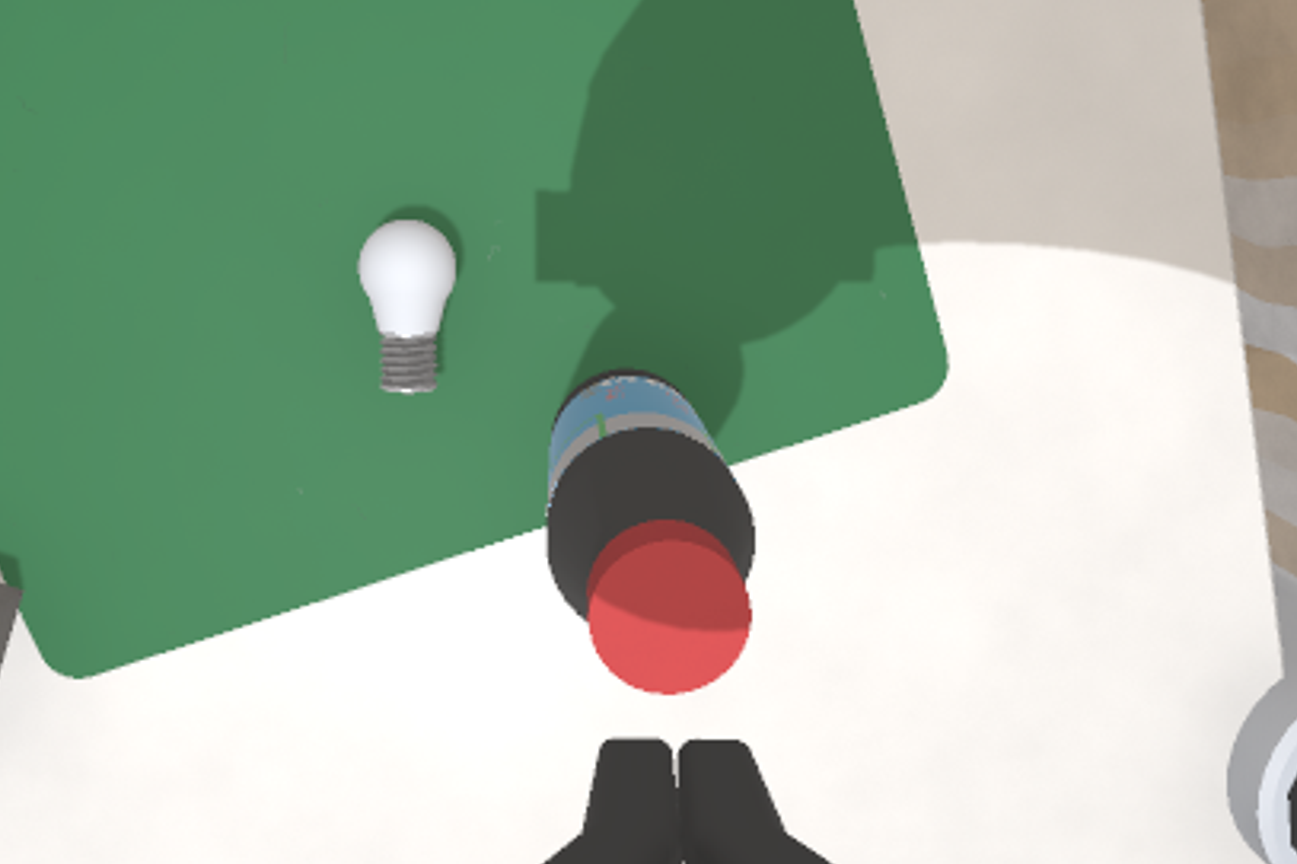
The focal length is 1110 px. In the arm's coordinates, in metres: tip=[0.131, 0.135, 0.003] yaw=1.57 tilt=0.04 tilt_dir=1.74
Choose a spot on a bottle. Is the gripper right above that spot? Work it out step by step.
Bottle: at (648, 514)
Going straight down, the gripper lands at: (642, 611)
Error right in the picture: about 0.003 m
Error up in the picture: about 0.013 m
Picture right, in the arm's axes = (cos(yaw), sin(yaw)) = (cos(1.57), sin(1.57)) = (0.001, 1.000)
Picture up, in the arm's axes = (-sin(yaw), cos(yaw)) = (-1.000, 0.001)
Move = error right * picture right + error up * picture up = 0.003 * (0.001, 1.000) + 0.013 * (-1.000, 0.001) = (-0.013, 0.003) m
Goal = tip + move = (0.131, 0.135) + (-0.013, 0.003) = (0.118, 0.138) m
Distance to move = sqrt((-0.013)^2 + 0.003^2) = 0.013 m
Lined up (within 0.02 m)? 0.013 < 0.02, so yes
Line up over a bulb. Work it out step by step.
Bulb: at (409, 298)
Going straight down, the gripper lands at: (642, 611)
Error right in the picture: about -0.057 m
Error up in the picture: about 0.046 m
Picture right, in the arm's axes = (cos(yaw), sin(yaw)) = (cos(1.57), sin(1.57)) = (0.001, 1.000)
Picture up, in the arm's axes = (-sin(yaw), cos(yaw)) = (-1.000, 0.001)
Move = error right * picture right + error up * picture up = -0.057 * (0.001, 1.000) + 0.046 * (-1.000, 0.001) = (-0.046, -0.057) m
Goal = tip + move = (0.131, 0.135) + (-0.046, -0.057) = (0.085, 0.078) m
Distance to move = sqrt((-0.046)^2 + (-0.057)^2) = 0.073 m
Lined up already (within 0.02 m)? 0.073 >= 0.02, so no
